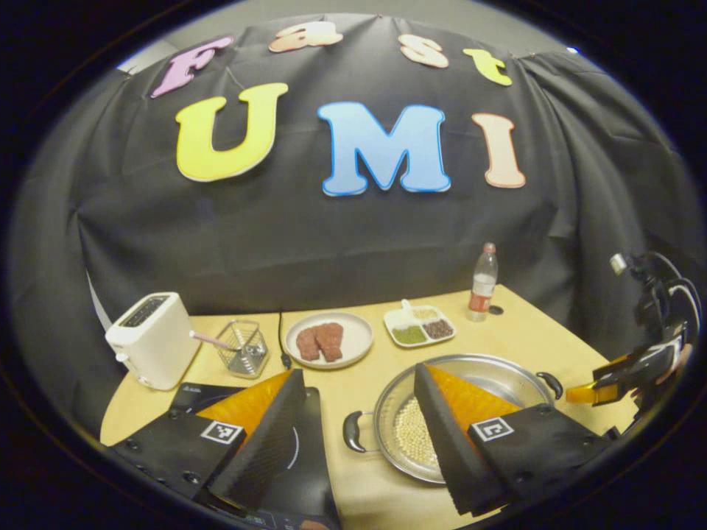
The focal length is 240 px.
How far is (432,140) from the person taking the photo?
531 millimetres

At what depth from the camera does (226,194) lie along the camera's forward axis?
0.51 metres

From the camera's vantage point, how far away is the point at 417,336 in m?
0.50

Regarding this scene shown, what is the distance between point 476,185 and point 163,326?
0.88 meters

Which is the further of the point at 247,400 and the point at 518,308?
the point at 518,308

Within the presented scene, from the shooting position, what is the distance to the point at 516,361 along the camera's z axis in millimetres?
370

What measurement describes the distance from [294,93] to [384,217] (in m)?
0.48

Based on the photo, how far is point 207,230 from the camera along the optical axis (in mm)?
535

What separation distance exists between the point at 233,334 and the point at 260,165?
45.5 cm

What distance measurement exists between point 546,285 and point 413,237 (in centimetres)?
73.1

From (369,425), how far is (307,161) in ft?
2.07

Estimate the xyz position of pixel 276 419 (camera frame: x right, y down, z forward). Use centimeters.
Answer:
(-3.6, 8.1, 8.2)

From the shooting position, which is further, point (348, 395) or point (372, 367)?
point (372, 367)

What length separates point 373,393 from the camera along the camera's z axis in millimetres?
365

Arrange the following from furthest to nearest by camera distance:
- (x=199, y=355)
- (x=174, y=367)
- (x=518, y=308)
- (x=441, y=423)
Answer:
1. (x=518, y=308)
2. (x=199, y=355)
3. (x=174, y=367)
4. (x=441, y=423)

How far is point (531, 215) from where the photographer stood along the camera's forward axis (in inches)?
25.00

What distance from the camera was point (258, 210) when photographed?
54.0 cm

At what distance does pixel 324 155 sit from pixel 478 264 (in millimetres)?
487

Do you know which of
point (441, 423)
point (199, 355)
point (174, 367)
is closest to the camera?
point (441, 423)

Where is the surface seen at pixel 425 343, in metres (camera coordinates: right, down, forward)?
(0.155, 0.192, 0.467)

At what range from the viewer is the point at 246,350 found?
406 mm

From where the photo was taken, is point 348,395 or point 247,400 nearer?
point 247,400

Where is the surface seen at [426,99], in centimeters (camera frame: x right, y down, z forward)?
(21.5, -55.6, 50.6)
